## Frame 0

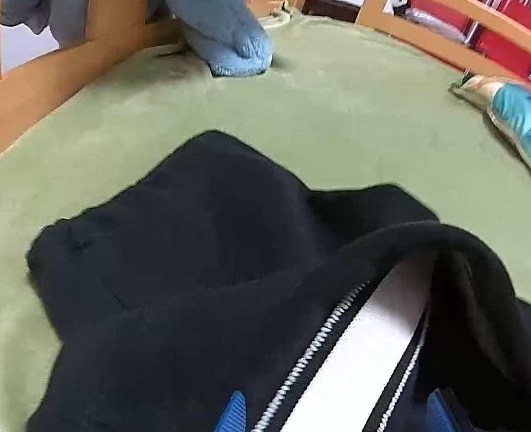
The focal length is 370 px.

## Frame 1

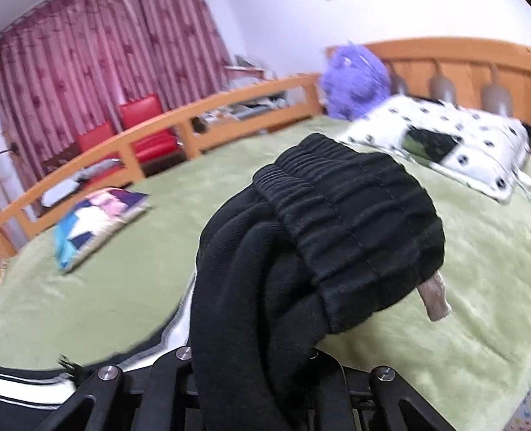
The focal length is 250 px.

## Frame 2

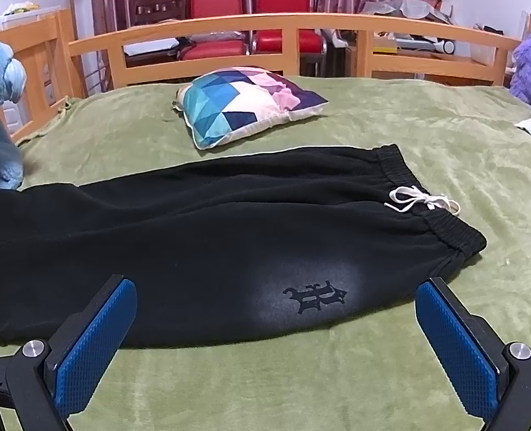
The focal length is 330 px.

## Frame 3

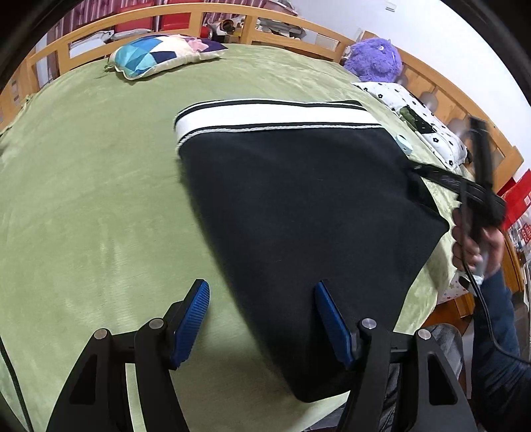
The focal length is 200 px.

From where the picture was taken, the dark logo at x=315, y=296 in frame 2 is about 391 mm away.
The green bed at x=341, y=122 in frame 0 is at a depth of 458 mm.
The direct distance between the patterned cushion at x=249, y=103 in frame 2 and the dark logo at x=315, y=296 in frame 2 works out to 518 mm.
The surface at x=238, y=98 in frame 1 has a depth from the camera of 1068 mm.
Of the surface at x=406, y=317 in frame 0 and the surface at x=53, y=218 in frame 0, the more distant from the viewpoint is the surface at x=53, y=218 in frame 0.
